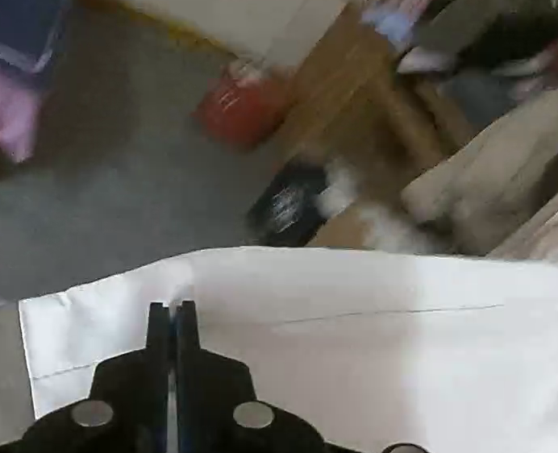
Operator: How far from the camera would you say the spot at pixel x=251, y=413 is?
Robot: 3 inches
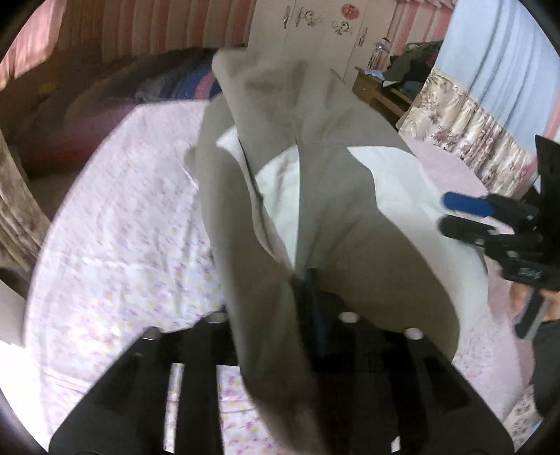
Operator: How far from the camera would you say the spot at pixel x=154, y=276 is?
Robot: 6 inches
